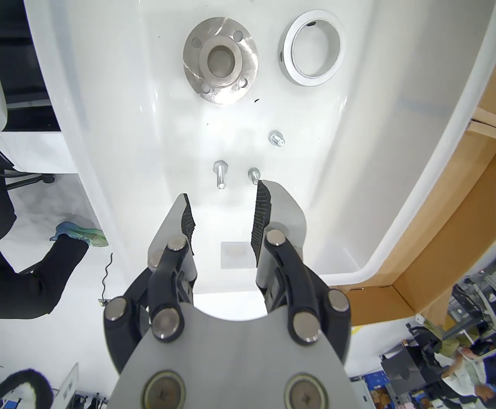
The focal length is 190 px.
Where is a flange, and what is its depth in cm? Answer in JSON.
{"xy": [221, 60], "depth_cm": 12.5}
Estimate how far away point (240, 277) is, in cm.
15.1
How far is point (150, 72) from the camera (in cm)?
14.3
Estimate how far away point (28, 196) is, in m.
0.919
